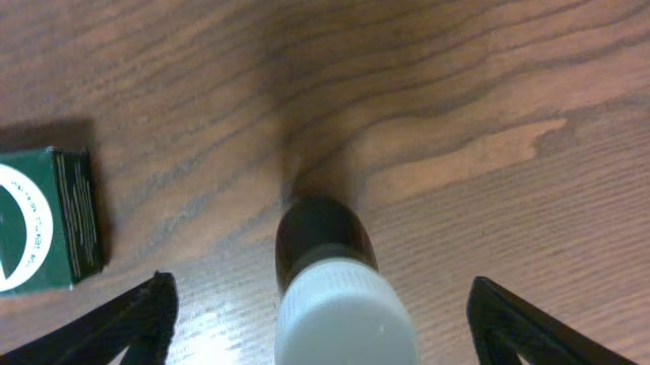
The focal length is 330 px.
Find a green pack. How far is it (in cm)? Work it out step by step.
Pixel: (51, 249)
Edge pixels: (35, 150), (53, 288)
Span in the image = √((53 − 35)² + (288 − 150)²) = 139 px
Physical span ≈ 6.2 cm
Distance = focal length × physical span ÷ span in the image = 330 × 6.2 ÷ 139 = 14.7 cm
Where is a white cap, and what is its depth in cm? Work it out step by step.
Pixel: (343, 320)
Edge pixels: (280, 311), (406, 311)
Span in the image = 406 − 280 = 126 px
Physical span ≈ 2.6 cm
Distance = focal length × physical span ÷ span in the image = 330 × 2.6 ÷ 126 = 6.8 cm
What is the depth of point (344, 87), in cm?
17.2
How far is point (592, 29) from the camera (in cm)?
17.8
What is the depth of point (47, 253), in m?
0.142
